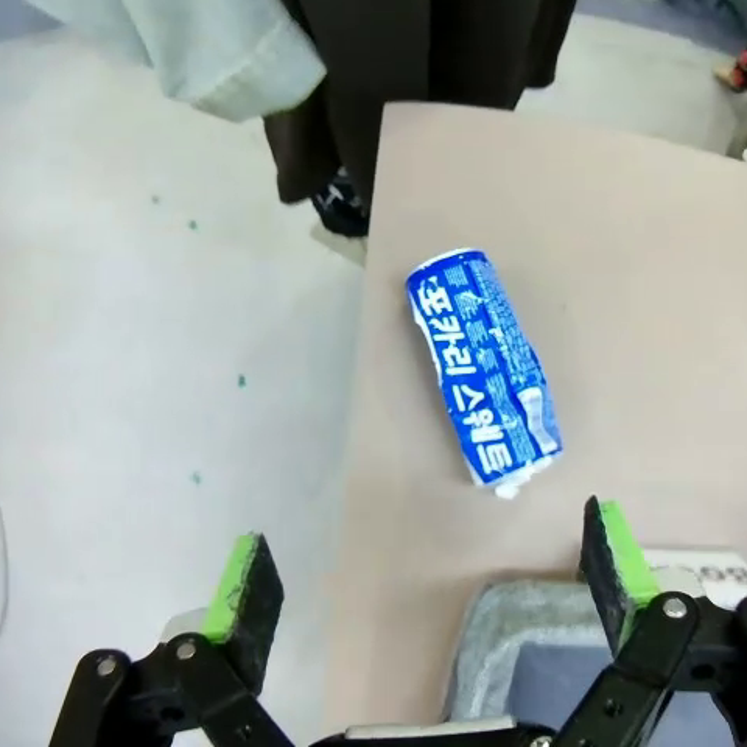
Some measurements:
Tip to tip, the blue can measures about 5.1 inches.
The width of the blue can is 2.2 inches.
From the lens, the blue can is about 11.8 inches away.
